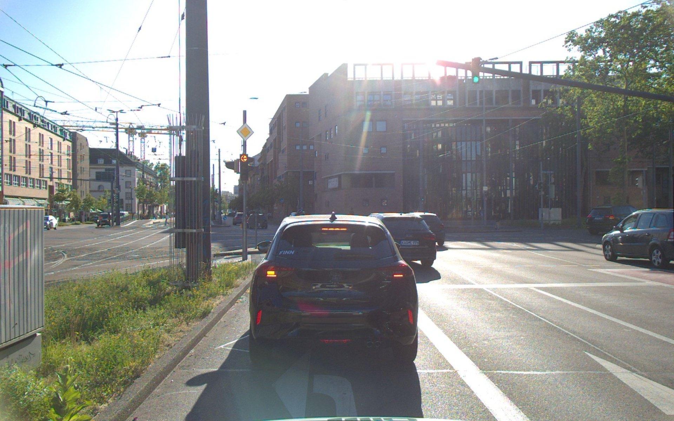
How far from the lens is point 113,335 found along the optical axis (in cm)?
628

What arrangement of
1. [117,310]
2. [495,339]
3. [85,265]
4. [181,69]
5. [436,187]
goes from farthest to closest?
[436,187]
[85,265]
[181,69]
[117,310]
[495,339]

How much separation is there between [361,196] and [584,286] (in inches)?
2489

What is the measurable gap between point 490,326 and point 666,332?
2258mm

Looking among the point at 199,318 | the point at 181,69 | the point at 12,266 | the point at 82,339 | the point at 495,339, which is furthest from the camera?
the point at 181,69

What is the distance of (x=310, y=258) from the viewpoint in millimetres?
5360

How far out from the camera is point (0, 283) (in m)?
4.38

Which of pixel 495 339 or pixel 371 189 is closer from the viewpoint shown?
pixel 495 339

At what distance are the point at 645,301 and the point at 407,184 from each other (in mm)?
65501

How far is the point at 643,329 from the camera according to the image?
739 cm

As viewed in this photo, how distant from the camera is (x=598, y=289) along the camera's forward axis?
1125 cm

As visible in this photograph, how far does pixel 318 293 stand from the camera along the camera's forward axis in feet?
17.4

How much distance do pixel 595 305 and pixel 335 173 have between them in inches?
2772

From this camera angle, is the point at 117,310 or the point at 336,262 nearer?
the point at 336,262

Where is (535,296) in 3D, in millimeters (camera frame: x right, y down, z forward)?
(3522, 1551, 10336)

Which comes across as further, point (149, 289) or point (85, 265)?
point (85, 265)

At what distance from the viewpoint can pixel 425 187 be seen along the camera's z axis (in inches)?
2610

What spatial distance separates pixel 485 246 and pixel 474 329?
61.1 ft

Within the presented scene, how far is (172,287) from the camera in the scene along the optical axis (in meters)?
10.7

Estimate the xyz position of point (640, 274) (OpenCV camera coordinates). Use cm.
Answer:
(740, 159, 1406)

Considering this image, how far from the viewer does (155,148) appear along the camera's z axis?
38.7 metres

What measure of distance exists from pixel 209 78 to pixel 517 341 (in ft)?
24.2

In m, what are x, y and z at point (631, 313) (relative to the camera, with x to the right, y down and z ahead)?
(4.41, 1.54, 8.64)
